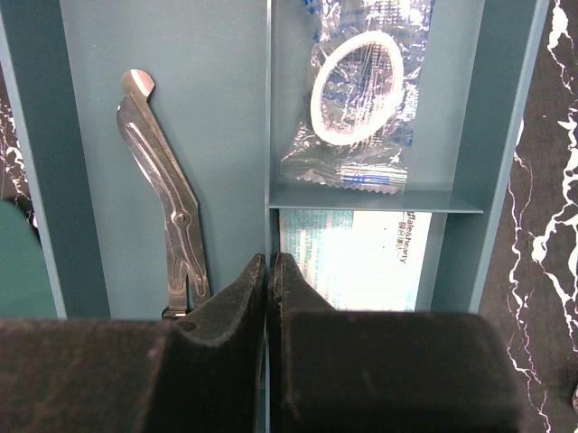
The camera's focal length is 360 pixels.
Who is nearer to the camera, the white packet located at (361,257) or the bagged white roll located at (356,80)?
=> the bagged white roll
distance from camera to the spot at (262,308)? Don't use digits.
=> five inches
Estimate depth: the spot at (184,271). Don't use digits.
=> six inches
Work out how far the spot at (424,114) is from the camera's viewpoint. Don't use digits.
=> five inches
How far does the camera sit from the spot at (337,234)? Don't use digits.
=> five inches
